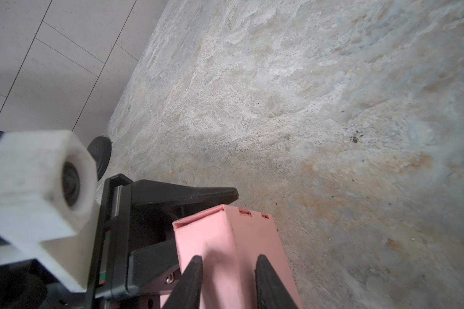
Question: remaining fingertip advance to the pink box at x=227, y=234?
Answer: Approximately 0.6 cm.

